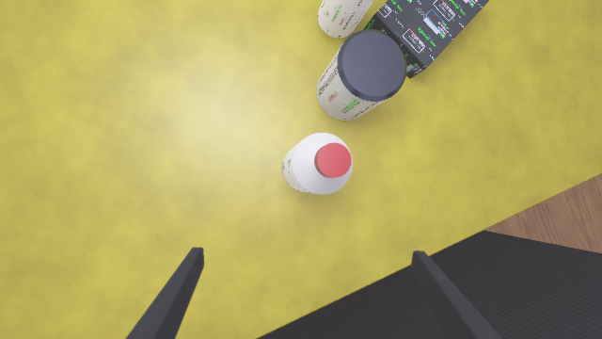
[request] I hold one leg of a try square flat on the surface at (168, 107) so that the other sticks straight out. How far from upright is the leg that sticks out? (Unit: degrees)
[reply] 0
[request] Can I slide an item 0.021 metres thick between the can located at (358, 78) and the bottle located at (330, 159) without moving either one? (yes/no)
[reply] Yes.
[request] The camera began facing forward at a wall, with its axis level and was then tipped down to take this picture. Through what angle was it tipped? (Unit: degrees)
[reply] 81
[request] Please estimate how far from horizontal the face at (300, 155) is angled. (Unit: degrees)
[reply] 59
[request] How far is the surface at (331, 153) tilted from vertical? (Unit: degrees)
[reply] 90
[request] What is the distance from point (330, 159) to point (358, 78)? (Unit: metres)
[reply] 0.099
